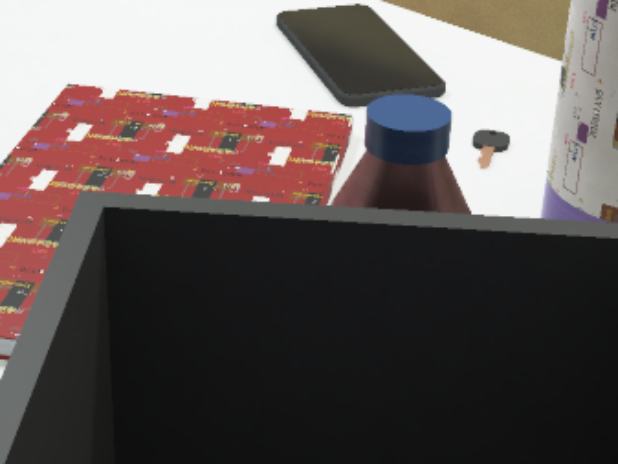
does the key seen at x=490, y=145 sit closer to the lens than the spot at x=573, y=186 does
no
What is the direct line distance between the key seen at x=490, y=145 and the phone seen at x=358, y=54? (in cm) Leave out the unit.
13.3
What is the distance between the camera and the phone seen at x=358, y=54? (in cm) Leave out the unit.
83.1
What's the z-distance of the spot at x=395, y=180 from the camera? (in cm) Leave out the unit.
46.2
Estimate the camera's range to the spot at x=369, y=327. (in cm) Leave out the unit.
45.0
